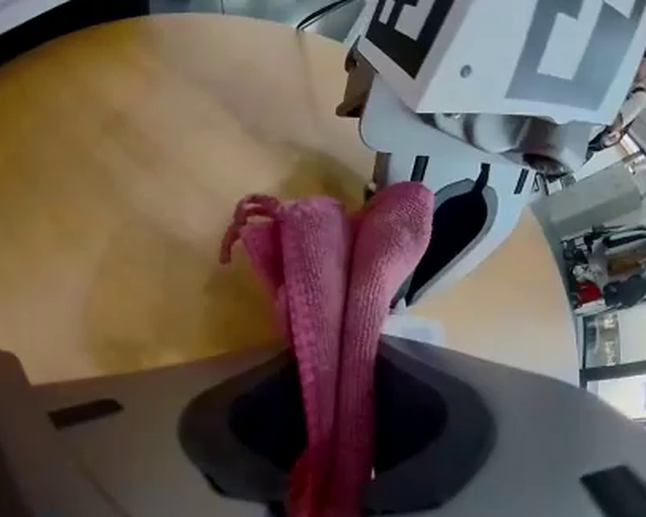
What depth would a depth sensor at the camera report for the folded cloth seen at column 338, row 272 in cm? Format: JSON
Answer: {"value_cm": 8.9}
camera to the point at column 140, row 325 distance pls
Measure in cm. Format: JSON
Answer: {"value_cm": 10.4}
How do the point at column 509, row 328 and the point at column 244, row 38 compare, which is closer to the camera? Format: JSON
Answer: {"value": "point at column 244, row 38"}
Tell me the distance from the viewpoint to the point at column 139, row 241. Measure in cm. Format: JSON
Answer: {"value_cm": 10.9}
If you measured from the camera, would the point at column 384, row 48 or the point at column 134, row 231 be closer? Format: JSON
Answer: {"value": "point at column 384, row 48"}
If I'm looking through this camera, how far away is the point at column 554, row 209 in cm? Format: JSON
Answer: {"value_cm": 278.7}
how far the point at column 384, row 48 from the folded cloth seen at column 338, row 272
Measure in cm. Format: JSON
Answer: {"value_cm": 7.9}
